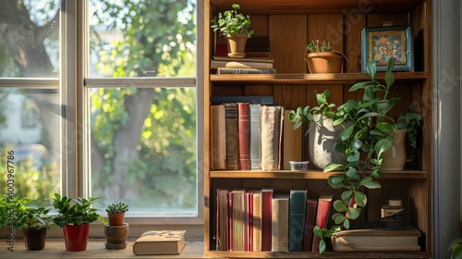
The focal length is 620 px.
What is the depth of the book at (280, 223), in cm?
261.5
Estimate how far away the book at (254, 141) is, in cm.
265.4
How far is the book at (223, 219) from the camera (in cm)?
265.6
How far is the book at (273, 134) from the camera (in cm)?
263.5
